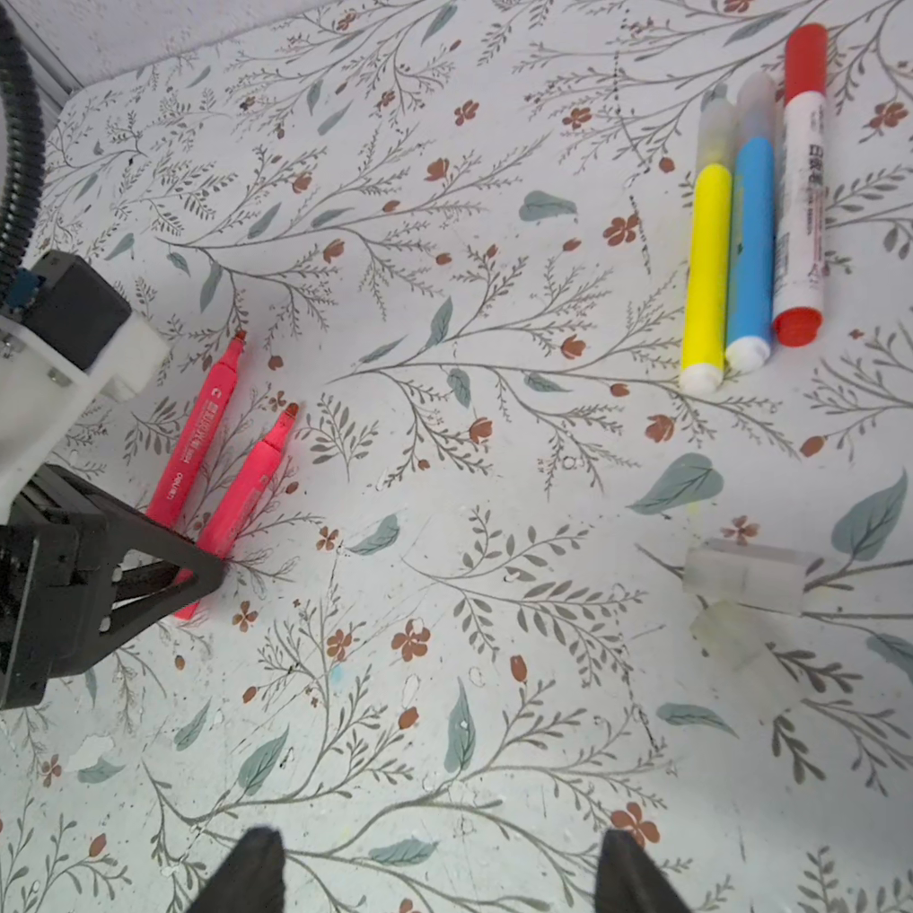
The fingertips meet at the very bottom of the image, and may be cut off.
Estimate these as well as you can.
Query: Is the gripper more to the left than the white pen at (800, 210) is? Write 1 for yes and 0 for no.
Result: 1
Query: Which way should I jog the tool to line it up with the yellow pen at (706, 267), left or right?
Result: right
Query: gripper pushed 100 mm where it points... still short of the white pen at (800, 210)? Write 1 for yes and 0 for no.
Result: 1
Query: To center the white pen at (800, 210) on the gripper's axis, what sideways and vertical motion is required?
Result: right 0.141 m, up 0.083 m
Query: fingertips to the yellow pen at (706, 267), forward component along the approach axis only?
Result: 0.196 m
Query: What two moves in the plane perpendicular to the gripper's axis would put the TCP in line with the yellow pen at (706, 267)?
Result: right 0.110 m, up 0.064 m
